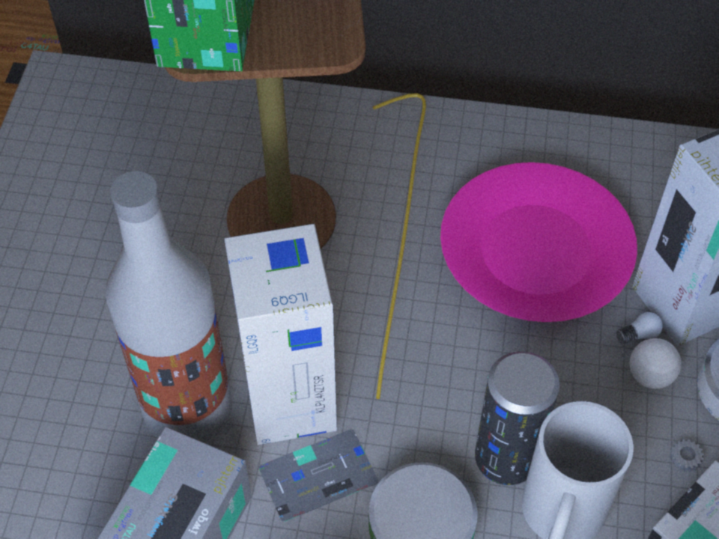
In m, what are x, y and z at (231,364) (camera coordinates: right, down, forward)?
(-0.112, 0.083, 1.064)

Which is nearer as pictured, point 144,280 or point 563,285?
point 144,280

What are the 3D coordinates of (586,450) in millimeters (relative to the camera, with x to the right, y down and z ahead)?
(180, 144, 971)

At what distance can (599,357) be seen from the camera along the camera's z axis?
1.069m

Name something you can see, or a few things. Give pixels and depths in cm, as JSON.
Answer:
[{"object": "bottle", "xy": [165, 319], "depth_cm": 86.2}]

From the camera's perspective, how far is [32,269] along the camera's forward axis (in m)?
1.121

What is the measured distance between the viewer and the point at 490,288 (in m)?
1.096

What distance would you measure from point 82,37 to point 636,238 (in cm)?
65.7

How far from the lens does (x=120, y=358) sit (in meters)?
1.068

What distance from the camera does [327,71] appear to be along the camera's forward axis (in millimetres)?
877

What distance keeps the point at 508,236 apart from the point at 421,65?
0.905 feet

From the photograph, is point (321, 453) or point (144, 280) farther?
point (321, 453)

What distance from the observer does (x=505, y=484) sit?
0.995 m

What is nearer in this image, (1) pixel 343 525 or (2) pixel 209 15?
(2) pixel 209 15

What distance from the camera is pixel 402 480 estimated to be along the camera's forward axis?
3.168 feet

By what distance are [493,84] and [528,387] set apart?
1.702 ft

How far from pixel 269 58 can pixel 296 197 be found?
0.291 metres

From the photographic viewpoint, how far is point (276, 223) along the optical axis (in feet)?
3.741
